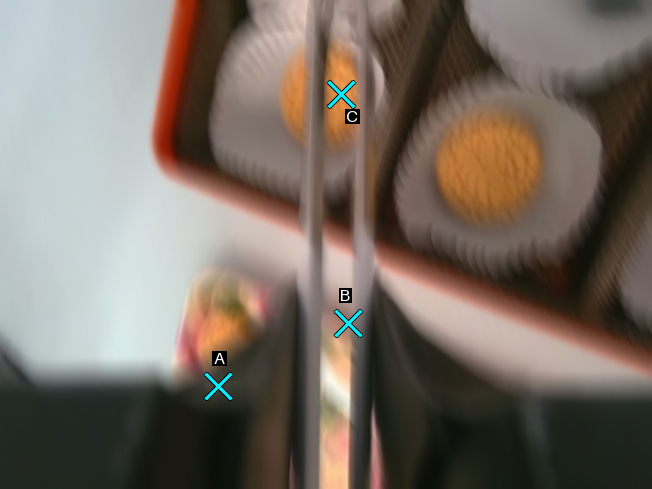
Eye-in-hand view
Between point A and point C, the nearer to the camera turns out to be point A.
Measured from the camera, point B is 26 centimeters away.
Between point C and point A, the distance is 18 centimeters.
